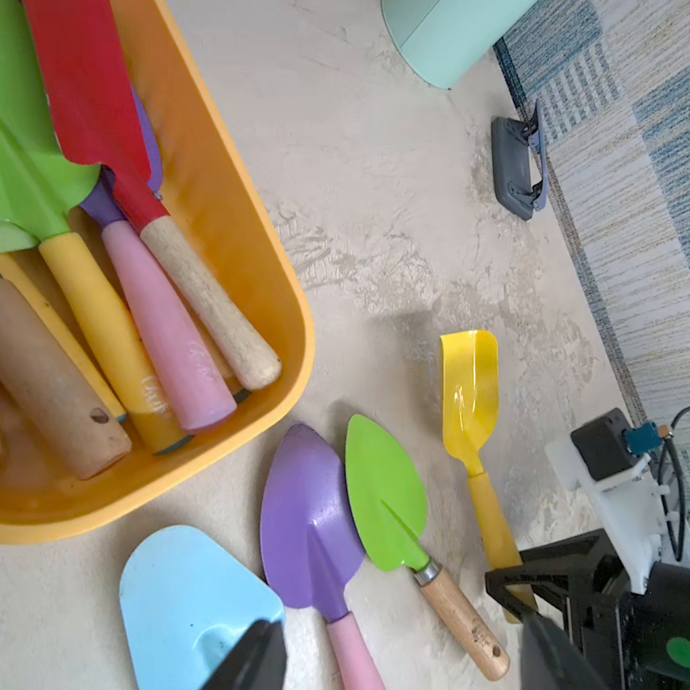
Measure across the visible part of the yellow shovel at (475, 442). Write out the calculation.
True span: about 16.3 cm
Opposite edges: (463, 332), (489, 565)
Span in pixels = sqrt((489 - 463)^2 + (565 - 332)^2) = 234 px
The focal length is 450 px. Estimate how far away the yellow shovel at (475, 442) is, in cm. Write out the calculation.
Distance = focal length * true span / span in pixels = 450 * 16.3 / 234 = 31.3 cm
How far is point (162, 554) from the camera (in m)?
0.211
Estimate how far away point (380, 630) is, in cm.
29.3
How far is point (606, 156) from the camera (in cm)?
56.6
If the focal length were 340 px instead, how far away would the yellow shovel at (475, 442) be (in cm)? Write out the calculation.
Distance = focal length * true span / span in pixels = 340 * 16.3 / 234 = 23.7 cm
